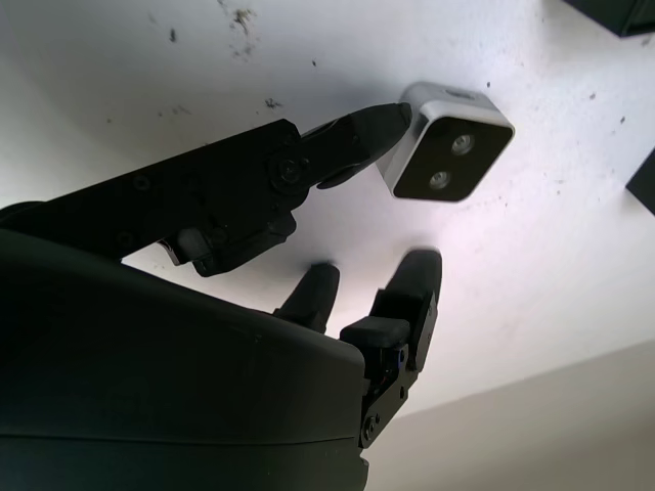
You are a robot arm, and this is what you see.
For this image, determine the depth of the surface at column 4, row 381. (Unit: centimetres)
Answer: The surface at column 4, row 381 sits 4.4 cm from the camera.
